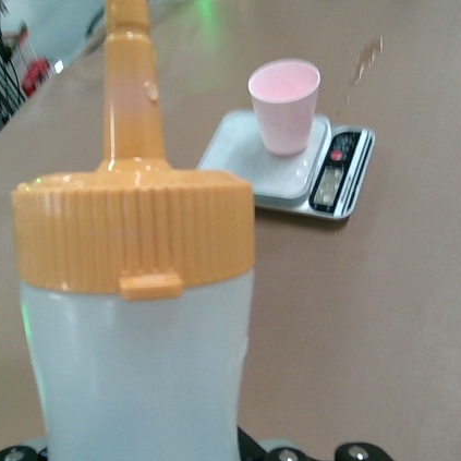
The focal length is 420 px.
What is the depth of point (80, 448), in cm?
8.8
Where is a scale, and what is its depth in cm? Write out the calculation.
Pixel: (316, 182)
Endpoints: (212, 139), (362, 181)
Span in the image = √((362 - 212)² + (181 - 139)²) = 156 px
True span ≈ 19.9 cm
Depth = focal length · true span / span in the image = 420 · 19.9 / 156 = 53.6 cm
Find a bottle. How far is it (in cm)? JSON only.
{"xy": [134, 250], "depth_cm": 7.6}
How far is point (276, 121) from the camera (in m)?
0.465
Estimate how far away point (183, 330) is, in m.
0.083
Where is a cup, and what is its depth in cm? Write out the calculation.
Pixel: (284, 86)
Endpoints: (284, 59), (284, 155)
Span in the image = 155 - 59 = 96 px
True span ≈ 10.6 cm
Depth = focal length · true span / span in the image = 420 · 10.6 / 96 = 46.4 cm
